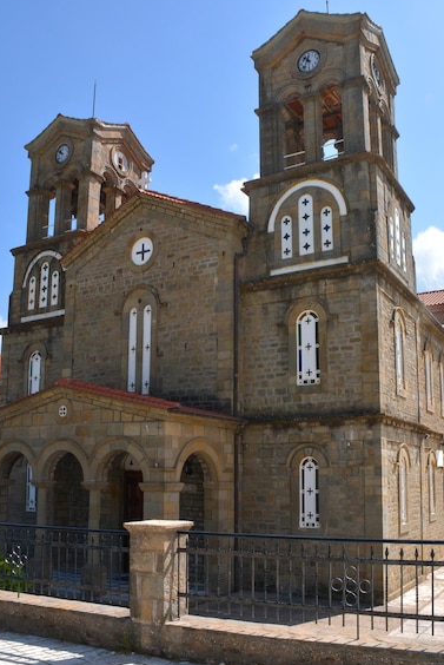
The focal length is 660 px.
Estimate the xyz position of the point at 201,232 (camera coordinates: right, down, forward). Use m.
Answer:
(-0.52, -2.58, 17.22)

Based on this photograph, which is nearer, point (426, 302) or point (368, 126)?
point (368, 126)

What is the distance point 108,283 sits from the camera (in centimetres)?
1888

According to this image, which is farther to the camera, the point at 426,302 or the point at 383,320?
the point at 426,302

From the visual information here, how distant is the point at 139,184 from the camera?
929 inches

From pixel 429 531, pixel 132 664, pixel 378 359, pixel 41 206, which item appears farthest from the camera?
pixel 41 206

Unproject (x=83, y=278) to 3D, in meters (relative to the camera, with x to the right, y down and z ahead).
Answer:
(-4.09, -1.58, 19.53)

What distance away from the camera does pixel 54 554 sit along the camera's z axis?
1653cm

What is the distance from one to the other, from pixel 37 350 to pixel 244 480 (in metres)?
8.81

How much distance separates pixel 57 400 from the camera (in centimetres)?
1530

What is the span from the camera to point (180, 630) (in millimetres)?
7760

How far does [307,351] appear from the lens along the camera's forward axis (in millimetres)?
15564

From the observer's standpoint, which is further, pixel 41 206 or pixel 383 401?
pixel 41 206

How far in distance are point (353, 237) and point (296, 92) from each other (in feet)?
15.3

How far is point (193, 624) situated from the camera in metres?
7.83

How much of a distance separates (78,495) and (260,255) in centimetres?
851

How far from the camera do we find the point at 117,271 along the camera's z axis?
61.6 feet

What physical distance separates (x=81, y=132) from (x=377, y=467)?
14.5m

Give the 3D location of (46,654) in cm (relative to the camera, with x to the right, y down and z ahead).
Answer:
(-209, 383, 790)

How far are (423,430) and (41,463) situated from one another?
9.75 metres

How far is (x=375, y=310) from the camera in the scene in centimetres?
1474

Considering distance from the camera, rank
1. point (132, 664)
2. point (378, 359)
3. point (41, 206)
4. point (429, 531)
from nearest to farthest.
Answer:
1. point (132, 664)
2. point (378, 359)
3. point (429, 531)
4. point (41, 206)

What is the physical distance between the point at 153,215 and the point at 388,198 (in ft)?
20.5
